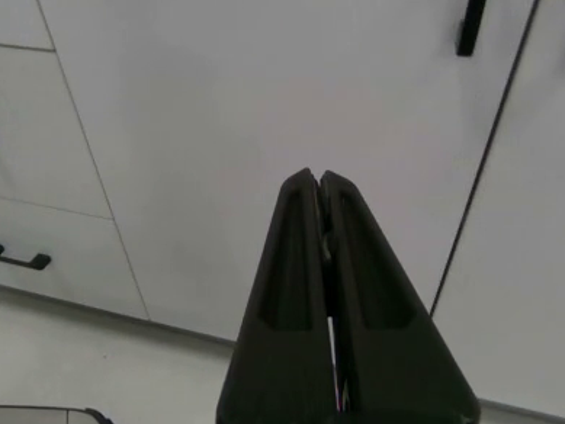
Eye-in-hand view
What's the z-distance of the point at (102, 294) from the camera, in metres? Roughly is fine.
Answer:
It's roughly 0.71 m from the lens.
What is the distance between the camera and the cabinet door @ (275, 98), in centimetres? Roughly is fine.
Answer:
I'd estimate 39 cm.
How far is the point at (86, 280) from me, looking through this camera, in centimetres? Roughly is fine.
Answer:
70 cm, roughly.
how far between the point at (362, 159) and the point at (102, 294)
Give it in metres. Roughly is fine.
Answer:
My estimate is 0.48 m.
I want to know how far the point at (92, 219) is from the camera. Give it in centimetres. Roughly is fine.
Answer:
Its depth is about 59 cm.
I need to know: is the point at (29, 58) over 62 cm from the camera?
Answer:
No
